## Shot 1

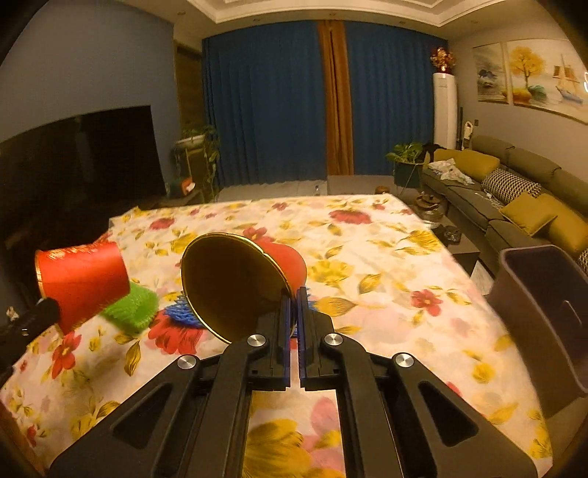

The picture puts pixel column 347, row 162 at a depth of 297.9 cm.
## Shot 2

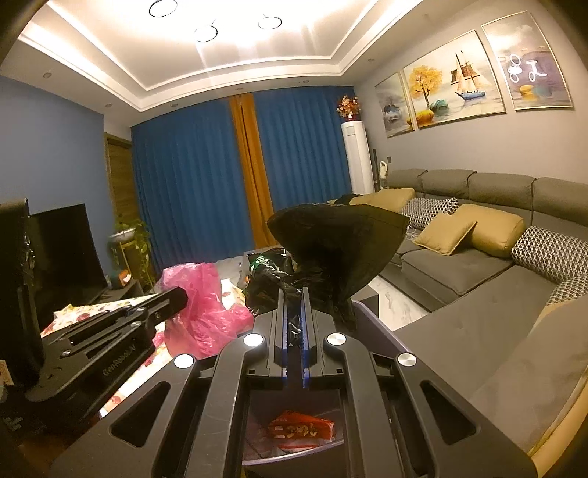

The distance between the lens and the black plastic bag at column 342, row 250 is 14.3 cm.
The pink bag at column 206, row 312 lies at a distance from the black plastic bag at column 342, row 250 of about 12.8 cm.
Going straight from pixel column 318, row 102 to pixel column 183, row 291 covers 365.6 cm.
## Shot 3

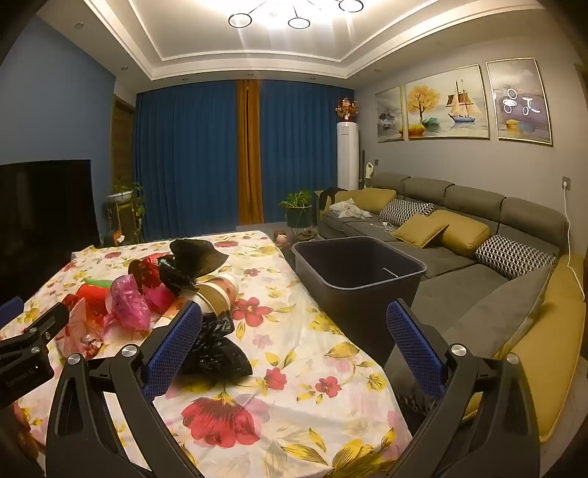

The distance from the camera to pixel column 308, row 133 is 334.4 cm.
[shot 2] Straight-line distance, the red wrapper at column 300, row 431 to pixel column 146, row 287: 243.9 cm.
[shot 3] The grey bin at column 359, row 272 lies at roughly 58.9 cm from the camera.
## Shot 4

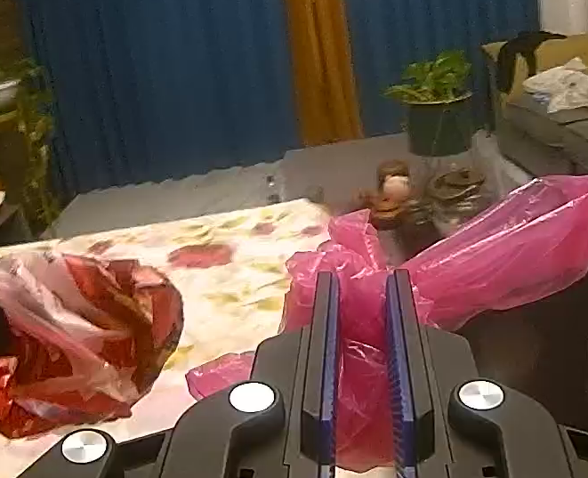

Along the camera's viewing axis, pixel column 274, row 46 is 314.4 cm out.
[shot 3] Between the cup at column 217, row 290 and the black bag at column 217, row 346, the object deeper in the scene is the cup.
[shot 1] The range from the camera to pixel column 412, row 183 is 114.6 cm.
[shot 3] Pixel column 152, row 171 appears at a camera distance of 284.3 cm.
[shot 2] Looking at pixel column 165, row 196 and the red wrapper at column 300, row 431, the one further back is pixel column 165, row 196.
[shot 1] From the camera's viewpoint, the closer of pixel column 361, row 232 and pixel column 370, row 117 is pixel column 361, row 232.
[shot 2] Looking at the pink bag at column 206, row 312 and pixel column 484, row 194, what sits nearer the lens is the pink bag at column 206, row 312.
